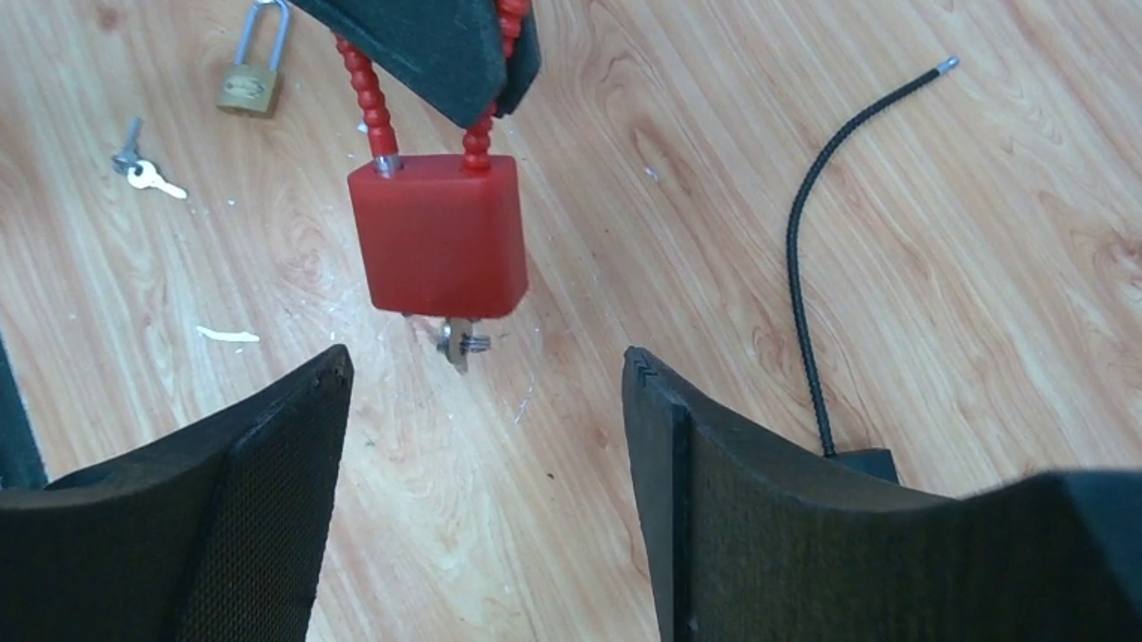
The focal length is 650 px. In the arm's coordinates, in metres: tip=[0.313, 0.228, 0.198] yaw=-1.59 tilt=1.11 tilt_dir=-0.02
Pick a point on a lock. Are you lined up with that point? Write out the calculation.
Lock: pixel (249, 89)
Going straight down, the gripper lands at: (503, 403)
Error right in the image ≈ -0.141 m
Error up in the image ≈ 0.169 m
Image right, in the arm's axes = (cos(yaw), sin(yaw)) = (cos(-1.59), sin(-1.59)) = (-0.019, -1.000)
Image up, in the arm's axes = (-sin(yaw), cos(yaw)) = (1.000, -0.019)
Move = error right × image right + error up × image up = -0.141 × (-0.019, -1.000) + 0.169 × (1.000, -0.019) = (0.172, 0.138) m
Target = tip + move = (0.313, 0.228) + (0.172, 0.138) = (0.485, 0.366) m
Length of the move = √(0.172² + 0.138²) = 0.221 m
Lined up (within 0.02 m)? 0.221 ≥ 0.02, so no
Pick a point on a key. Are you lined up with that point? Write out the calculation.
Key: pixel (144, 177)
Going straight down, the gripper lands at: (503, 403)
Error right in the image ≈ -0.200 m
Error up in the image ≈ 0.122 m
Image right, in the arm's axes = (cos(yaw), sin(yaw)) = (cos(-1.59), sin(-1.59)) = (-0.019, -1.000)
Image up, in the arm's axes = (-sin(yaw), cos(yaw)) = (1.000, -0.019)
Move = error right × image right + error up × image up = -0.200 × (-0.019, -1.000) + 0.122 × (1.000, -0.019) = (0.126, 0.198) m
Target = tip + move = (0.313, 0.228) + (0.126, 0.198) = (0.439, 0.426) m
Length of the move = √(0.126² + 0.198²) = 0.235 m
Lined up (within 0.02 m)? 0.235 ≥ 0.02, so no
